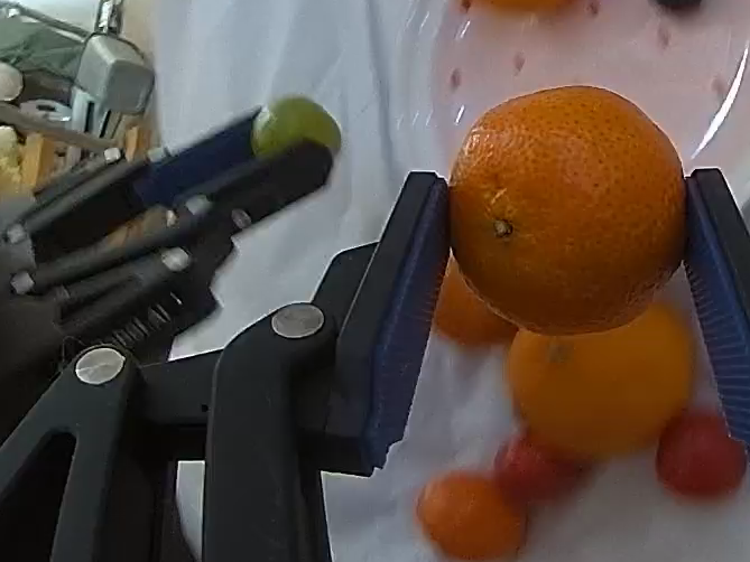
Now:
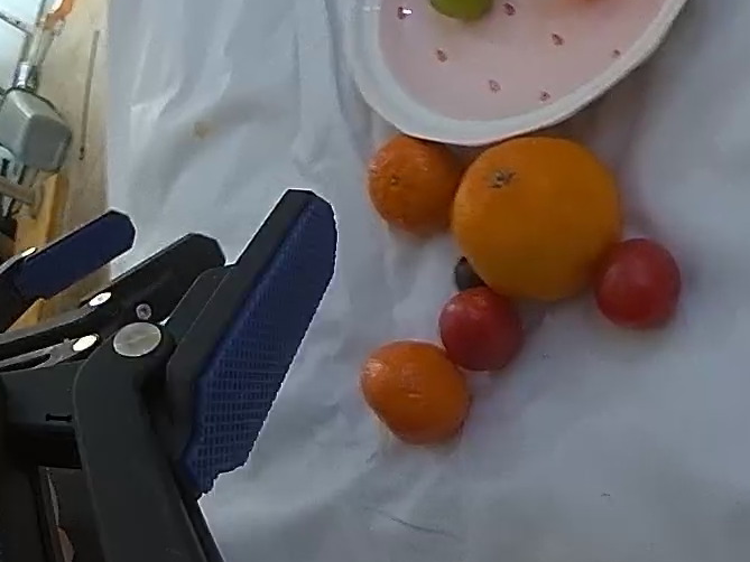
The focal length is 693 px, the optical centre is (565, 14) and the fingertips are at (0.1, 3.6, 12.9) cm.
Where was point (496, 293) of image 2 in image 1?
[551, 451]
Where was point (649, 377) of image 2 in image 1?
[707, 545]
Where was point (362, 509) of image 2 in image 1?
out of view
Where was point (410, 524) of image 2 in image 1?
out of view
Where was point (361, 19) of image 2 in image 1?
[410, 84]
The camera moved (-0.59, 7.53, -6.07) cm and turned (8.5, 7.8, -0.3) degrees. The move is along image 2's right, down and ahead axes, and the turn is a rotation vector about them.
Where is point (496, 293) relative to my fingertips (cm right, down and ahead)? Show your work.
Match in image 1: (551, 451)
Lens distortion: too large to triangulate
Estimated depth ≈ 24.2 cm
Right of the camera ≈ -2.6 cm
Down from the camera ≈ 10.4 cm
From the fingertips = (right, down, depth) − fingertips = (-2.6, 10.4, 24.2) − (0.1, 3.6, 12.9) = (-2.7, 6.8, 11.3) cm
Between the fingers? no
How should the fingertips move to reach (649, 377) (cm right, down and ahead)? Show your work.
Match in image 1: (707, 545)
Lens distortion: too large to triangulate
Estimated depth ≈ 21.3 cm
Right of the camera ≈ 2.9 cm
Down from the camera ≈ 12.5 cm
From the fingertips = (right, down, depth) − fingertips = (2.9, 12.5, 21.3) − (0.1, 3.6, 12.9) = (2.8, 8.9, 8.4) cm
Between the fingers? no
